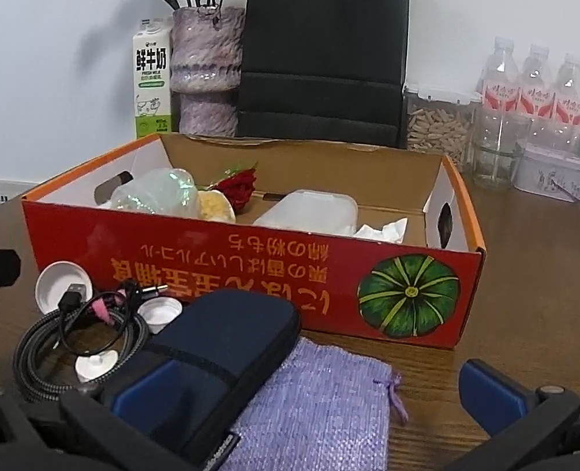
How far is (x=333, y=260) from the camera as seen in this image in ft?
0.786

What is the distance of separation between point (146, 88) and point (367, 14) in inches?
16.04

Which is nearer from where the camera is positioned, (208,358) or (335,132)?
(208,358)

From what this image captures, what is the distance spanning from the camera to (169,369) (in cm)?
11.6

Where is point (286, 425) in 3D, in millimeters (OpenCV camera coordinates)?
(-2, 80, 170)

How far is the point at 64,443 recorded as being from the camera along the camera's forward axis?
75mm

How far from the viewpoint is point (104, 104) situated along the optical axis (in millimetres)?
878

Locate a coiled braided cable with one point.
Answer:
[49, 351]

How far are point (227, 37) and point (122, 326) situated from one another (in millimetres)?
548

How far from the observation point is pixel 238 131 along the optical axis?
0.684m

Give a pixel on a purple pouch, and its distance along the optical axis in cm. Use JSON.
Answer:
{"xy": [315, 415], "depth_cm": 17.4}

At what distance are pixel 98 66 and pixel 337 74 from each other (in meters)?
0.572

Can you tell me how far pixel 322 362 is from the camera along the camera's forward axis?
0.219m

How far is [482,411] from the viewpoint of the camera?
0.108 meters

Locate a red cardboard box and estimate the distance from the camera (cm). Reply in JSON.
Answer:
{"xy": [228, 270], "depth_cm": 26.0}

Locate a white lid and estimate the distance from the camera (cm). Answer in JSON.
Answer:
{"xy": [61, 285], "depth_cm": 26.8}

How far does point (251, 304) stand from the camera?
234 millimetres

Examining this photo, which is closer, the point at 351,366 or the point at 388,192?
the point at 351,366

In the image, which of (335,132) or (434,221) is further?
(335,132)

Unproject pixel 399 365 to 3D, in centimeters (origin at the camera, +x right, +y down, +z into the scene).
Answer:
(6.4, 7.6, 23.9)

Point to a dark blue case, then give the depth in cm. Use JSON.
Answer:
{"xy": [228, 340], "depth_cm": 20.4}

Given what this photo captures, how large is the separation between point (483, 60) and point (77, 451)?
739 millimetres
